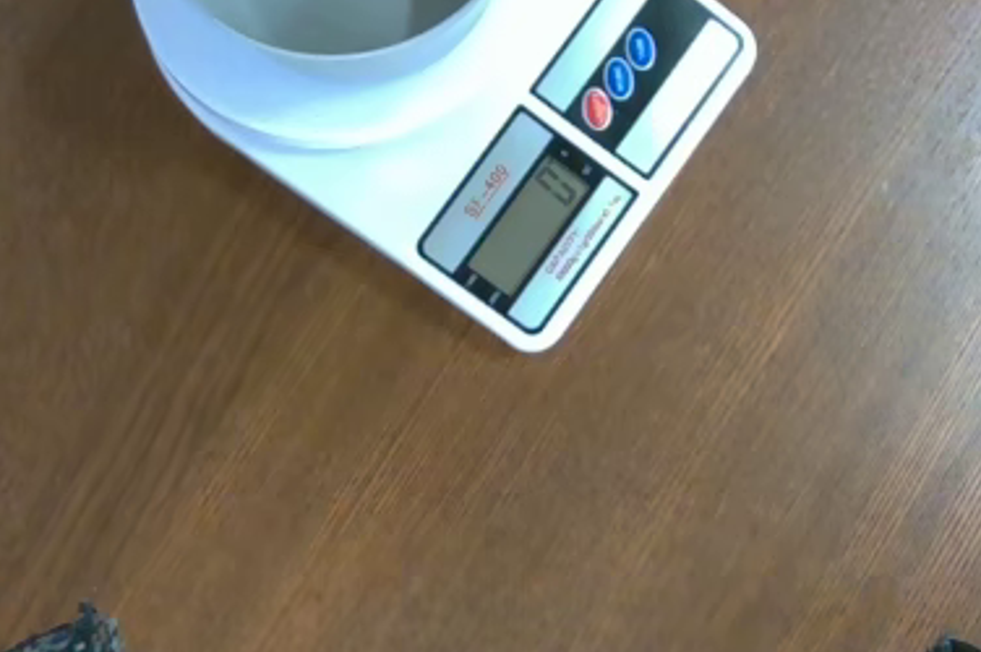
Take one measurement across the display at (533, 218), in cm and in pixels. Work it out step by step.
Physical size: about 5.1 cm
Edges: (490, 280), (568, 169)
Size in the image = sqrt((568 - 490)^2 + (280 - 169)^2) = 136 px
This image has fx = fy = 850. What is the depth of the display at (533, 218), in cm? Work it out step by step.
Distance = focal length * physical size / size in the image = 850 * 5.1 / 136 = 31.9 cm
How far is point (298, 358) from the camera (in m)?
0.329
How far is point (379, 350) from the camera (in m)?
0.329
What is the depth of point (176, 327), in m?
0.330
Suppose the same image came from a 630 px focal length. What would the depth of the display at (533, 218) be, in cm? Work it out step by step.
Distance = focal length * physical size / size in the image = 630 * 5.1 / 136 = 23.6 cm
